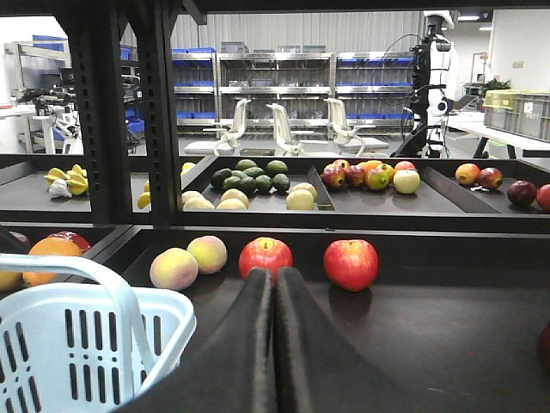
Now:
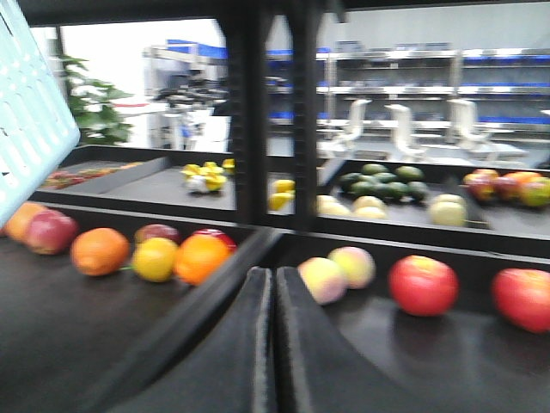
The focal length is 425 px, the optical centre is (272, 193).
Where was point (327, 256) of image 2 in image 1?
[186, 247]
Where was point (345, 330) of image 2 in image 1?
[196, 311]
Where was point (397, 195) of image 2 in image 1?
[263, 187]
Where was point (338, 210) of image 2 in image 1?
[202, 203]
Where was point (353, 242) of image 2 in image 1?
[211, 231]
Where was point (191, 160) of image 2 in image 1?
[58, 164]
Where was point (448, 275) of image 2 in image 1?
[283, 251]
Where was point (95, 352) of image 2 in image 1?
out of view
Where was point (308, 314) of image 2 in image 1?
on the gripper
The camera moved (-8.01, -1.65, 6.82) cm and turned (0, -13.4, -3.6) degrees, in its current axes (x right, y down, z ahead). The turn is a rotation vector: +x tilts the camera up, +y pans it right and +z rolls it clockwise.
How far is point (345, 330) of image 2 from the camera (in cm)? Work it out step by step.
Match in image 1: (196, 311)
Lens distortion: small
With the camera's turn undone = (196, 311) rotated by (0, 13.4, 3.6) degrees = (289, 307)
Parallax in x = 289 − 345 = -56 px
Pixels from centre = 289 − 272 = 17 px
Depth = (focal length × move right − pixels from centre × move ahead) ÷ parallax = (425 × (-8.01) − 17 × 6.82) ÷ (-56) = (-3404.25 − 115.94) ÷ (-56) = -3520.19 ÷ (-56) = 62.9 cm
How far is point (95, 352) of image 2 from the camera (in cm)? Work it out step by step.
Match in image 1: out of view, so can't triangulate
Estimated depth ≈ 59.1 cm
